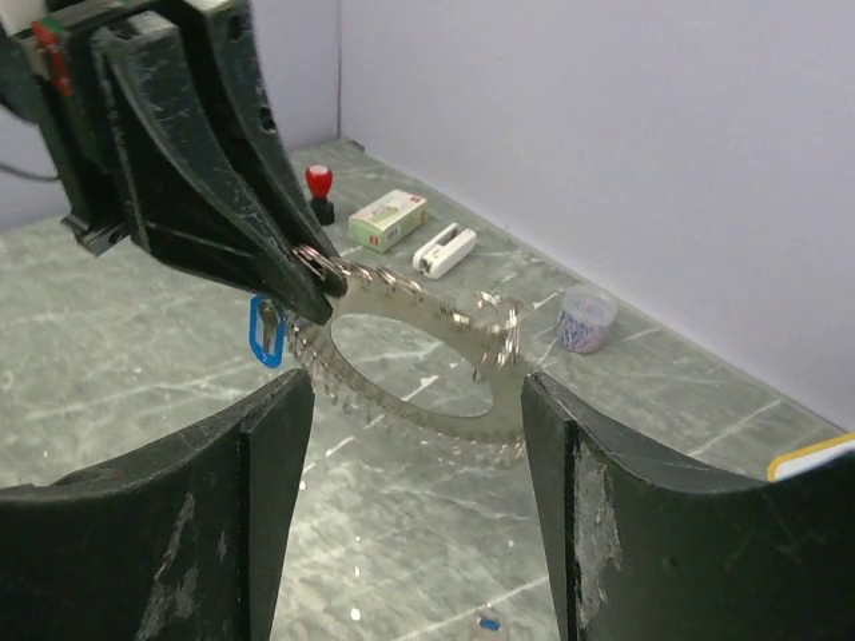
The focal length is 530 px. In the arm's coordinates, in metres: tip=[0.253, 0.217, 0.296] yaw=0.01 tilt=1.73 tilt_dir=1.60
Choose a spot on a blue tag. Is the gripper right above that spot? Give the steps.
Blue tag: pixel (269, 357)
Going straight down, the gripper lands: below the image
Gap right in the image ~ -0.069 m
Gap up in the image ~ 0.079 m
Image right, in the arm's axes = (cos(yaw), sin(yaw)) = (cos(0.01), sin(0.01)) = (1.000, 0.010)
Image up, in the arm's axes = (-sin(yaw), cos(yaw)) = (-0.010, 1.000)
Move = gap right * image right + gap up * image up = -0.069 * (1.000, 0.010) + 0.079 * (-0.010, 1.000) = (-0.070, 0.078) m
Target = tip + move = (0.253, 0.217) + (-0.070, 0.078) = (0.183, 0.295) m
Distance to move = sqrt((-0.070)**2 + 0.078**2) = 0.105 m
Lined up (within 0.02 m)? 0.105 >= 0.02, so no
